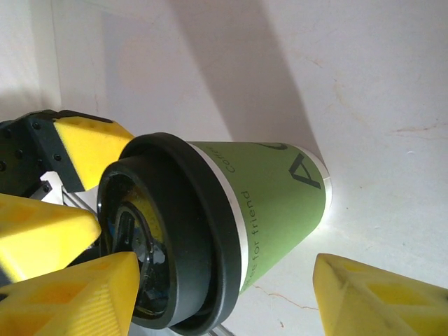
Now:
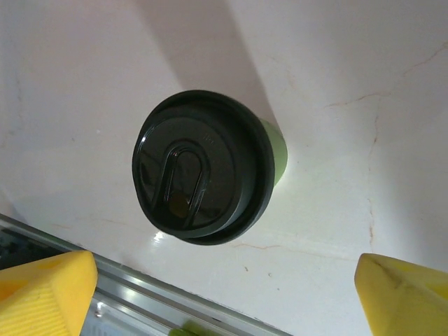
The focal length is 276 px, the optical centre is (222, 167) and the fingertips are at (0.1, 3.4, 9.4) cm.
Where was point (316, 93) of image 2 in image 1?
[377, 111]
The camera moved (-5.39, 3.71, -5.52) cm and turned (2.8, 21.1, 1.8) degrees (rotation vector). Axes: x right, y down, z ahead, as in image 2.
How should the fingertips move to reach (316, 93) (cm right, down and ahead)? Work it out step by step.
Same point in image 1: (377, 111)
Lens distortion: small
Without the rotation = (377, 111) rotated by (-2.8, -21.1, -1.8) degrees = (260, 128)
Shift in x = 260 - 316 = -56 px
Pixels from centre = 260 - 222 = 38 px
Depth = (focal length * move right - pixels from centre * move ahead) / shift = (276 * (-5.39) - 38 * (-5.52)) / (-56) = (-1487.64 - (-209.76)) / (-56) = -1277.88 / (-56) = 22.8 cm
Right of the camera = (x - centre x) * depth / focal length = (316 - 222) * 22.8 / 276 = 7.8 cm
Down from the camera = (y - centre y) * depth / focal length = (93 - 167) * 22.8 / 276 = -6.1 cm
From the fingertips = (right, down, depth) - fingertips = (7.8, -6.1, 22.8) - (0.1, 3.4, 9.4) = (7.7, -9.5, 13.4) cm
Between the fingers? no
